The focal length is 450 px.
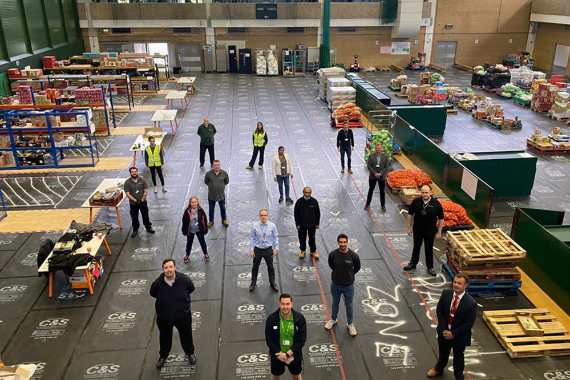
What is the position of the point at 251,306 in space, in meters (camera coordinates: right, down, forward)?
(-0.69, 2.38, 9.24)

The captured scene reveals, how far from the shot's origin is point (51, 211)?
13492mm

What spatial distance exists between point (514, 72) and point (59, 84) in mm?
28860

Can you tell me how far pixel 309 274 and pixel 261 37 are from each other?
108ft

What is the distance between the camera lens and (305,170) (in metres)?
16.6

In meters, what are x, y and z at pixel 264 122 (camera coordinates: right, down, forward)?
(-1.07, -3.52, 23.59)

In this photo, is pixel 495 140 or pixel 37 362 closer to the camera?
pixel 37 362

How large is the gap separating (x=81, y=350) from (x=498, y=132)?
20499 millimetres

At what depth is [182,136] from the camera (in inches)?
827

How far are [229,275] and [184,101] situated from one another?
1930cm

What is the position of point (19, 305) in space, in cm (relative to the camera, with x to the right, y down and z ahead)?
(-549, 239, 937)

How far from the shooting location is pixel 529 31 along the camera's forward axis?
41000 millimetres

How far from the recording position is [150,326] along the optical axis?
28.7ft

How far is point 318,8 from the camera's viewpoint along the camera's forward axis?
3838cm

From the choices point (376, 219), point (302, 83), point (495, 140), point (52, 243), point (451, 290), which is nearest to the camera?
point (451, 290)

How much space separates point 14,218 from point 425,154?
43.1ft

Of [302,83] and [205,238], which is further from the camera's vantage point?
[302,83]

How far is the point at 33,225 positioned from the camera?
41.7ft

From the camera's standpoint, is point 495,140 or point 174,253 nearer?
point 174,253

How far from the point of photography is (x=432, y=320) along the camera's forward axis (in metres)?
8.81

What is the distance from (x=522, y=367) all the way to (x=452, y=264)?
8.56 ft

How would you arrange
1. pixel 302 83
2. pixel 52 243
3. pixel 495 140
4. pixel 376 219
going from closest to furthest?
pixel 52 243, pixel 376 219, pixel 495 140, pixel 302 83

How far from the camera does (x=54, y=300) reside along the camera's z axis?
9.52 metres
